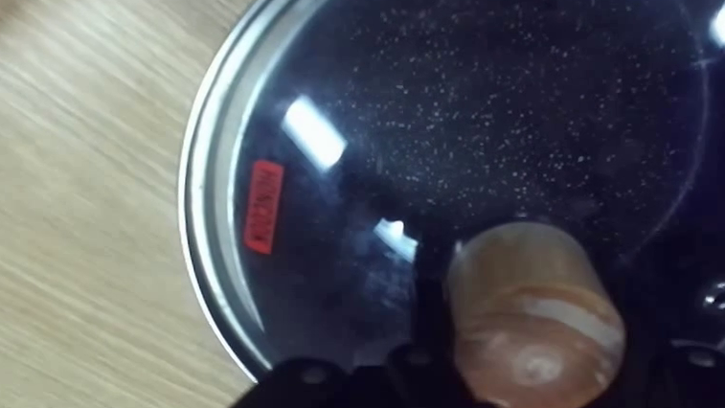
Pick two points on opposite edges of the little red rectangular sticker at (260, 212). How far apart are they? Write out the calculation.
Real span ≈ 2.4 cm
Edges: (255, 251), (269, 161)
Span in pixels = √((269 − 255)² + (251 − 161)²) = 91 px
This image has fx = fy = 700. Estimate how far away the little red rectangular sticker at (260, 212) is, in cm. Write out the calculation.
Depth = focal length × real span / span in pixels = 700 × 2.4 / 91 = 18.5 cm
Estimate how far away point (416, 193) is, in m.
0.182
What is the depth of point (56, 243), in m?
0.293
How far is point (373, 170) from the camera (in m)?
0.179
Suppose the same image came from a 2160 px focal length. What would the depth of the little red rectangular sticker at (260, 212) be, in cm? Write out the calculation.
Depth = focal length × real span / span in pixels = 2160 × 2.4 / 91 = 57.0 cm
